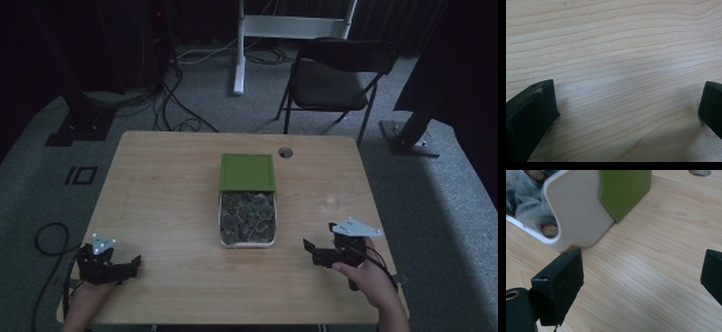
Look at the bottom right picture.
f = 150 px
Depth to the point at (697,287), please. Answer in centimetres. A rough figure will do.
approx. 17 centimetres
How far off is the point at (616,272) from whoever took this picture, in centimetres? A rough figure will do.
approx. 20 centimetres
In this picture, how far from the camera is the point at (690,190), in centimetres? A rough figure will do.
approx. 29 centimetres
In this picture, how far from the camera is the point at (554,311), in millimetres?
approx. 67 millimetres
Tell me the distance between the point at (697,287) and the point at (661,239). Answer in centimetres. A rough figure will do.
approx. 8 centimetres
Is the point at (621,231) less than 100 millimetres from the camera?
no
